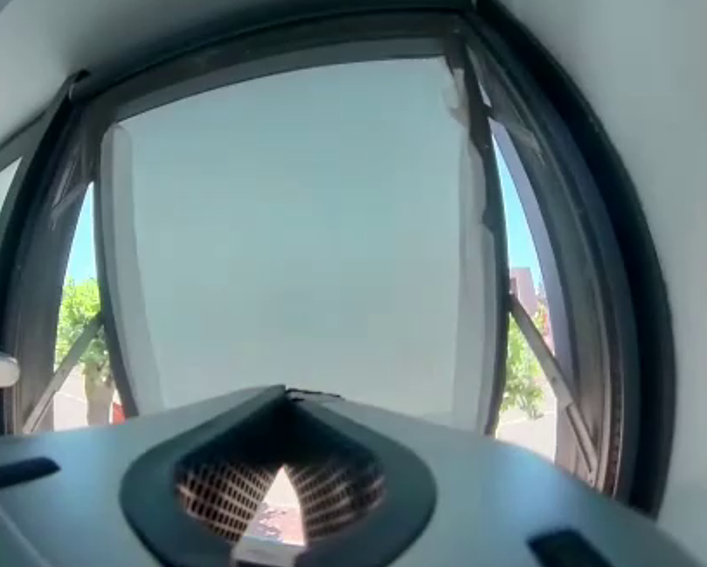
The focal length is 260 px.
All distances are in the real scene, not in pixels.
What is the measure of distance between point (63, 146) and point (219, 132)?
352 mm

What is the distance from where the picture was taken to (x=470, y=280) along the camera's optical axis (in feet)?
1.522

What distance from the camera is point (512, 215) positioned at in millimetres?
416

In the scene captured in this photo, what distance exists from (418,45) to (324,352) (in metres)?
0.592

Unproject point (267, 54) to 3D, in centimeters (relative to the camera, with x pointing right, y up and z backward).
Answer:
(-12.7, 39.7, -33.7)

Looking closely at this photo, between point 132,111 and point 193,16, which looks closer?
point 193,16

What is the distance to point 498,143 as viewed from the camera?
1.337 ft

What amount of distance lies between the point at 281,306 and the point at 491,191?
1.341ft

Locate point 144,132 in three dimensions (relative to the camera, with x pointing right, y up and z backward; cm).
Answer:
(-44.8, 33.4, -39.9)

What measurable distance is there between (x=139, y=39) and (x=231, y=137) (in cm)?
34.6

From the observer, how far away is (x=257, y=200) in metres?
0.435

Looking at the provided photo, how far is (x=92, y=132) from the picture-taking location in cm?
33.7

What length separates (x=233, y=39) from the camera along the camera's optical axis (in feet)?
0.976

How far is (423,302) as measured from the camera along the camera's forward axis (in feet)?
1.531

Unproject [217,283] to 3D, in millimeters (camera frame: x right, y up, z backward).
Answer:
(-254, -4, -450)

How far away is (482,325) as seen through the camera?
472mm

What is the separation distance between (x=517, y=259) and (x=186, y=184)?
2.041ft

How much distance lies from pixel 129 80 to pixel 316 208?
1.496 feet

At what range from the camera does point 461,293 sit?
0.467 m
